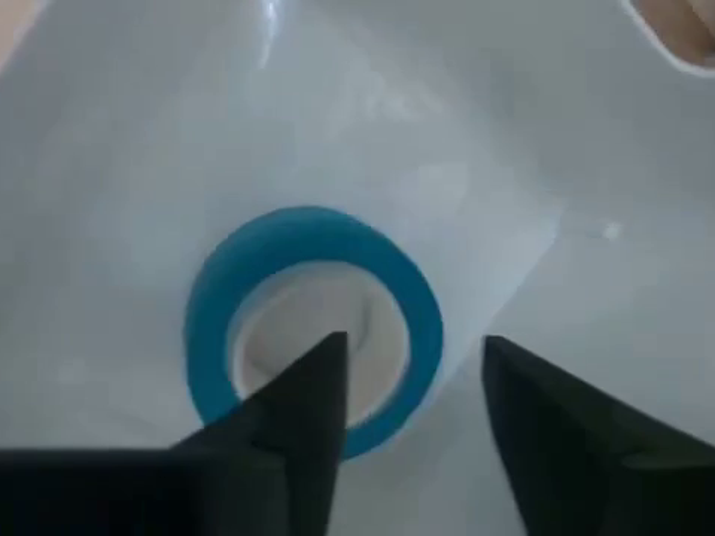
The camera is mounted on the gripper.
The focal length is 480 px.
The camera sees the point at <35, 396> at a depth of 0.132 m.
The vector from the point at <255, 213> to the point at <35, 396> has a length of 0.077 m.
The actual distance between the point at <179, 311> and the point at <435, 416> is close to 0.089 m.
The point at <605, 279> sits 0.146 m from the camera.
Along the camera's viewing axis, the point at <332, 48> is 0.129 m out.
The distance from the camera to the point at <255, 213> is 0.134 m.
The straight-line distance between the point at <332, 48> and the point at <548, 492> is 0.114 m.
